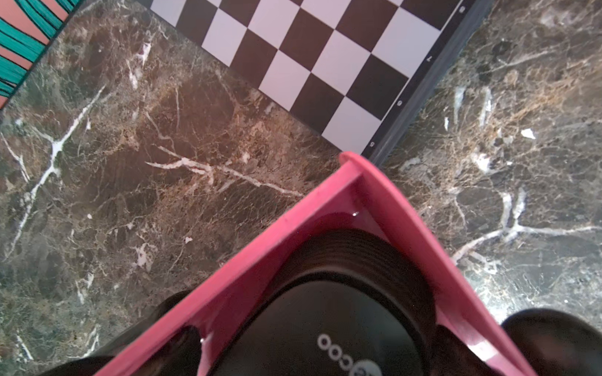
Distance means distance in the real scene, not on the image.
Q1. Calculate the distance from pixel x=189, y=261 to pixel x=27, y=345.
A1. 311 millimetres

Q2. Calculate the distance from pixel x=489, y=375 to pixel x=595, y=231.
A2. 164 millimetres

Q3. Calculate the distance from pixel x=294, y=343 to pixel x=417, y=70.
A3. 148 millimetres

